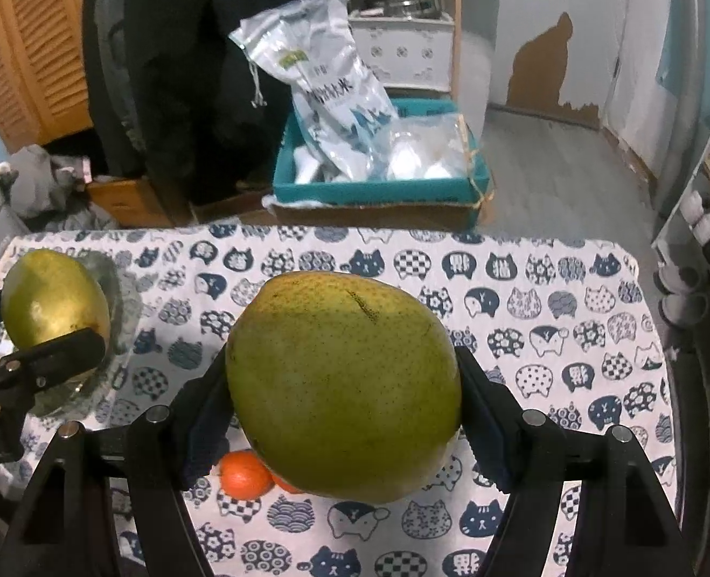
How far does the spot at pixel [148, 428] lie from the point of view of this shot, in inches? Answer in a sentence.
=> The distance between the lens and the spot at pixel [148, 428] is 2.5 in.
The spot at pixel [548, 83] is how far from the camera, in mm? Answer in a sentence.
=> The spot at pixel [548, 83] sits 1177 mm from the camera.
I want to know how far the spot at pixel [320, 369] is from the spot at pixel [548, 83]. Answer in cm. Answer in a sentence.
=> The direct distance between the spot at pixel [320, 369] and the spot at pixel [548, 83] works out to 176.0 cm.
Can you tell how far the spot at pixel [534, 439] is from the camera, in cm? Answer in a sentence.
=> The spot at pixel [534, 439] sits 6.5 cm from the camera.
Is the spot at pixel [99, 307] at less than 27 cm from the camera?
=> Yes
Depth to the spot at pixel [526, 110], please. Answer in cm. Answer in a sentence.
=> The spot at pixel [526, 110] appears at a camera distance of 133.1 cm.
